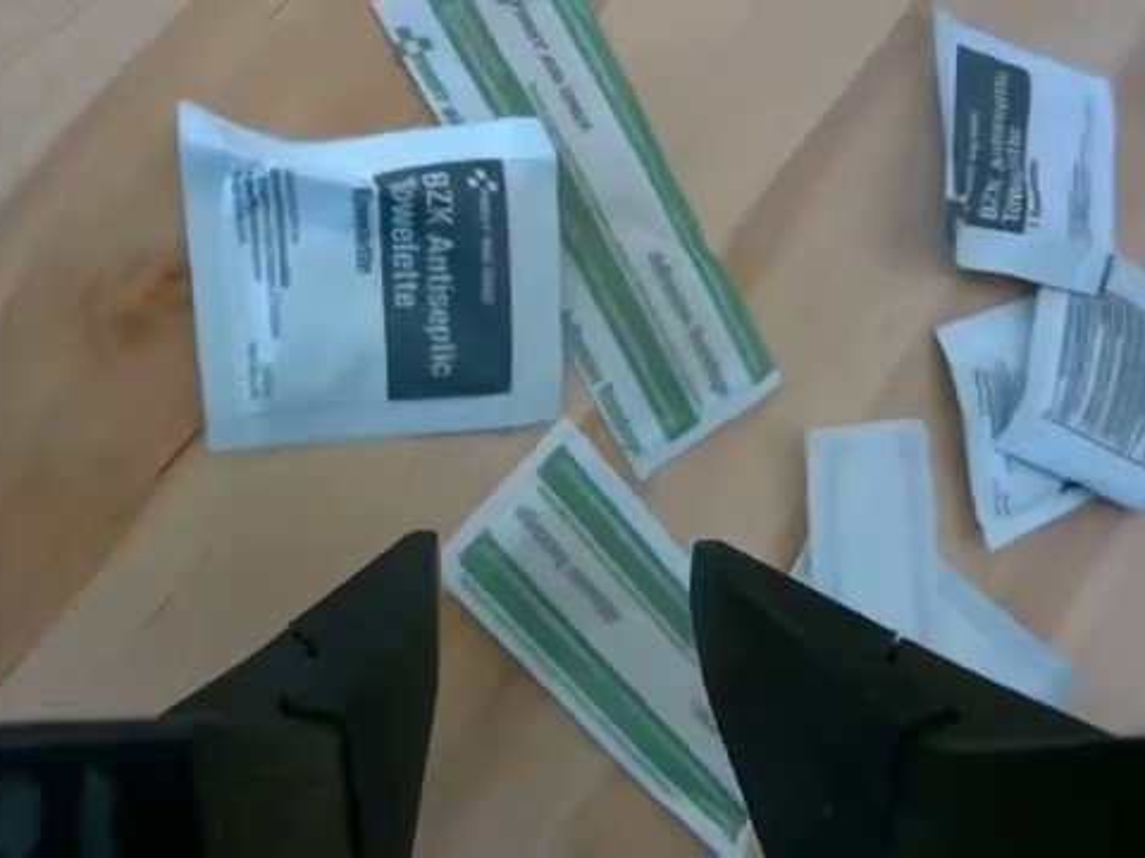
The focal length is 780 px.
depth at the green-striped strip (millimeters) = 135
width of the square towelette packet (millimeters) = 56
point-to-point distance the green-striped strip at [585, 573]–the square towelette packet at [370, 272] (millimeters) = 62
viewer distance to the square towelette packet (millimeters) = 117
